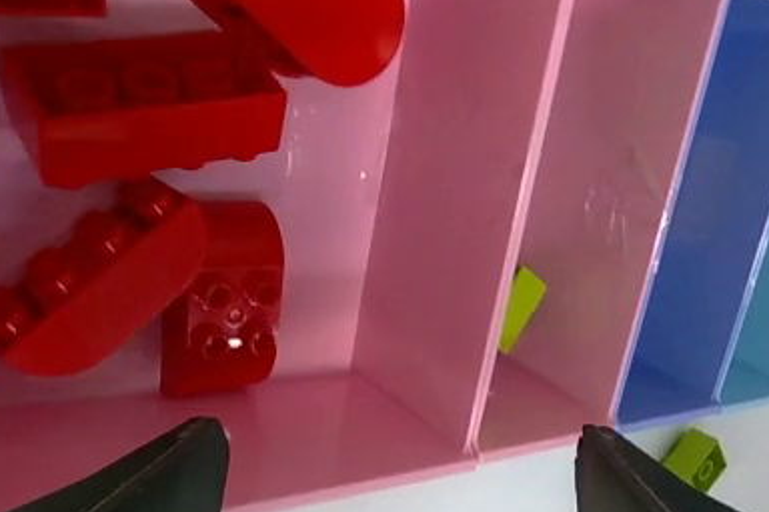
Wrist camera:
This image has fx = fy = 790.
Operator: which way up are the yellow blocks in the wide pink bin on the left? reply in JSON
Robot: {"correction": "the blocks in that bin are red, not yellow", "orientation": "mixed, some studs up and some showing their undersides or sides"}
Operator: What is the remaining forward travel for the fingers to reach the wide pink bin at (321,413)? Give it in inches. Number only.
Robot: 2.8
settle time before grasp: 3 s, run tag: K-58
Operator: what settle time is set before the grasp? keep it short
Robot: 3 s
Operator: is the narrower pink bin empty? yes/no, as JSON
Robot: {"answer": "no"}
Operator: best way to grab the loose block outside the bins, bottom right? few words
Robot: pinch two opposite flat sides
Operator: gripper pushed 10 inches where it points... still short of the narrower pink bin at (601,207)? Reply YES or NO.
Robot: NO
